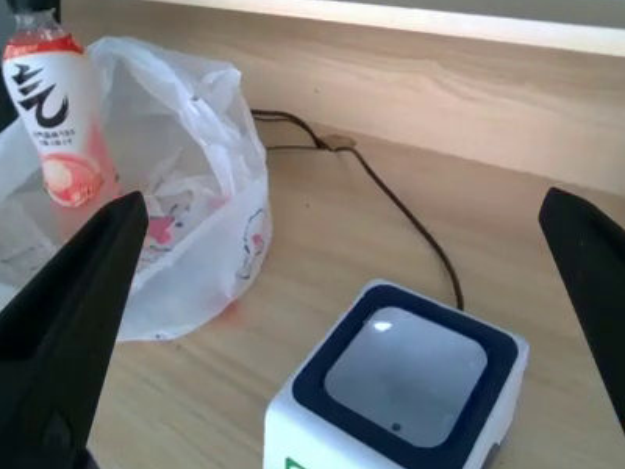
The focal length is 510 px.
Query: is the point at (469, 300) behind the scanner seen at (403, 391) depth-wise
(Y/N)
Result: Y
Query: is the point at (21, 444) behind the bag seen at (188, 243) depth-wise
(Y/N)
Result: N
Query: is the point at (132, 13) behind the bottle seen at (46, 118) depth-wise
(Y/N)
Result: Y
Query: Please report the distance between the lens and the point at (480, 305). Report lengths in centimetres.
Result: It's roughly 37.4 centimetres from the lens.
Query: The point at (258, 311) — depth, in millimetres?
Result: It's roughly 379 millimetres from the lens.
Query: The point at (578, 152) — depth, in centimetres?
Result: Maybe 48.9 centimetres.
